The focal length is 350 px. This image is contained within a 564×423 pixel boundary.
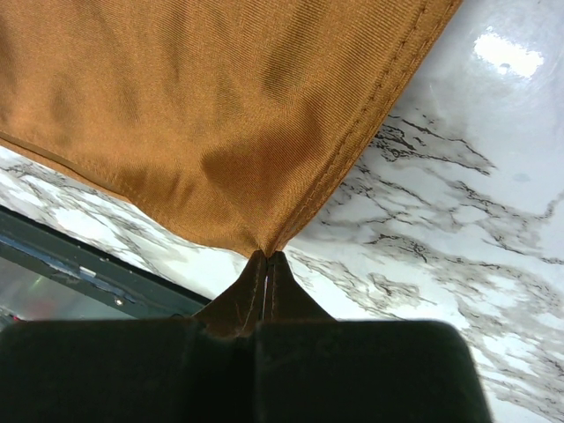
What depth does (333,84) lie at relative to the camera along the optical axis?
0.326ft

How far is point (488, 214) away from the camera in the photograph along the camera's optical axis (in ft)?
0.388

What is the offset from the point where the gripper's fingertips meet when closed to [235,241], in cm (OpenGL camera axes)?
(-1.8, 0.5, -2.5)

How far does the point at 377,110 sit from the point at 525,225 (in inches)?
2.62

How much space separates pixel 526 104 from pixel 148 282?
0.921 feet

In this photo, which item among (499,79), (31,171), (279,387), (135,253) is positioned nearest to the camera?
(279,387)

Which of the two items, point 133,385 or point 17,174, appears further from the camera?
point 17,174

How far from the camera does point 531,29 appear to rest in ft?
0.248

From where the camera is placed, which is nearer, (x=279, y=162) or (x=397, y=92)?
(x=397, y=92)

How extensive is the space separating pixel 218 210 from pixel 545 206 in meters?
0.126

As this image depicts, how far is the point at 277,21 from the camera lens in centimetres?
9.2

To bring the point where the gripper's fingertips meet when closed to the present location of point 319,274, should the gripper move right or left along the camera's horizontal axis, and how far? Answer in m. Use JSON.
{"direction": "right", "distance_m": 0.025}

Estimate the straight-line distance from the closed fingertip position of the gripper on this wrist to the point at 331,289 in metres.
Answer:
0.061

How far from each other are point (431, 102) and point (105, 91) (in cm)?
11.9

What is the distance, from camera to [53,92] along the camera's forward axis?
145mm

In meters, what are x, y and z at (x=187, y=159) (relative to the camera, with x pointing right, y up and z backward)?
(-0.041, 0.023, -0.147)

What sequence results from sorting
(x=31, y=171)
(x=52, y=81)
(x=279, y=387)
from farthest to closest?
(x=31, y=171), (x=52, y=81), (x=279, y=387)

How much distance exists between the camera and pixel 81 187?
20.0 centimetres

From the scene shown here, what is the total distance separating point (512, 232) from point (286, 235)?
0.083 m

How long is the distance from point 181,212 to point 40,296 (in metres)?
0.429

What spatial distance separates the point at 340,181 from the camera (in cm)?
12.5

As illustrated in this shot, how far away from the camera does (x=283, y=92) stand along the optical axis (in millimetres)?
107

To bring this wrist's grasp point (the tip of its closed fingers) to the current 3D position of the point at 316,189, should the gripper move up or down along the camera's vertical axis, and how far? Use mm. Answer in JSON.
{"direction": "up", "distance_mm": 28}

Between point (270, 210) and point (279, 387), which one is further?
point (270, 210)

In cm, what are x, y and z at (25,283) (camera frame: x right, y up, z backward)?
(-33.3, -9.0, -44.0)

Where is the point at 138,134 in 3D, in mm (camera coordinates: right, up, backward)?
(-62, 33, -146)

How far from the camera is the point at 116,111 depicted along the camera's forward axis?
141 millimetres
